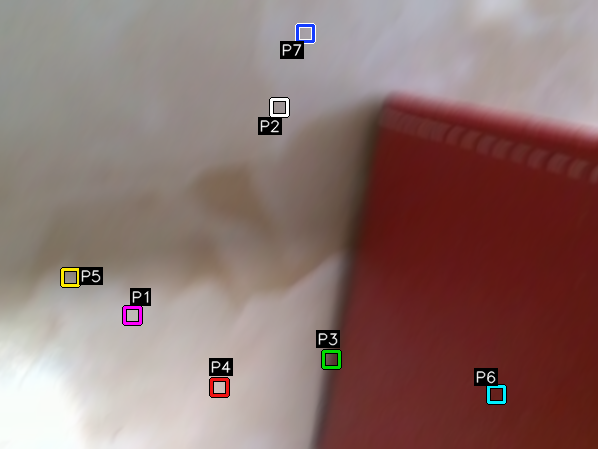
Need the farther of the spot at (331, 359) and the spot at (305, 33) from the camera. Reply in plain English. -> the spot at (331, 359)
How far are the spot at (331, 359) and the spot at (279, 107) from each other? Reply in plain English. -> Around 4.5 centimeters, point to point.
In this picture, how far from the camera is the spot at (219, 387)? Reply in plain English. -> The spot at (219, 387) sits about 10.3 centimeters away.
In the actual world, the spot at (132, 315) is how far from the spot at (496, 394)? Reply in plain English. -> Roughly 4.7 centimeters in a straight line.
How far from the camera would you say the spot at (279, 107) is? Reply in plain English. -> Approximately 9.7 centimeters.
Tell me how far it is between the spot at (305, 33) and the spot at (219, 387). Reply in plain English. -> The distance is about 5.2 centimeters.
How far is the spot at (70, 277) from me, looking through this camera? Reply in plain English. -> Maybe 8.4 centimeters.
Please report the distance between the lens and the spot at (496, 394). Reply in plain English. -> Close to 8.1 centimeters.
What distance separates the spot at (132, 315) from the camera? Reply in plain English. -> 9.0 centimeters, roughly.
